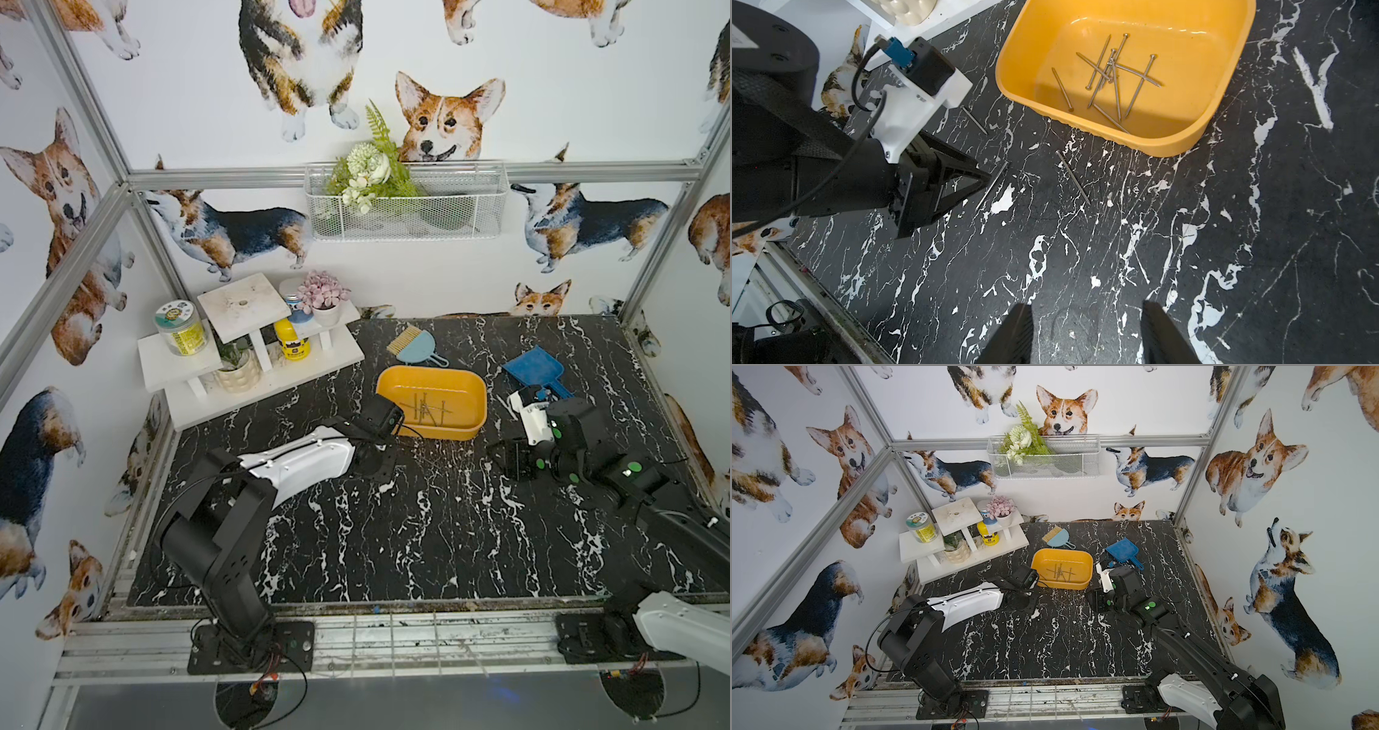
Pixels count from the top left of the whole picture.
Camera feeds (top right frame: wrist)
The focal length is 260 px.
- the shallow yellow-orange plastic storage box seen at (1231, 61) ahead of fingertips along the gripper's pointing direction (centimetres): 15.2
- the shallow yellow-orange plastic storage box seen at (1231, 61) lateral side vs the fingertips: right
- vertical aim offset for the shallow yellow-orange plastic storage box seen at (1231, 61), gripper frame (centimetres): 6.4 up
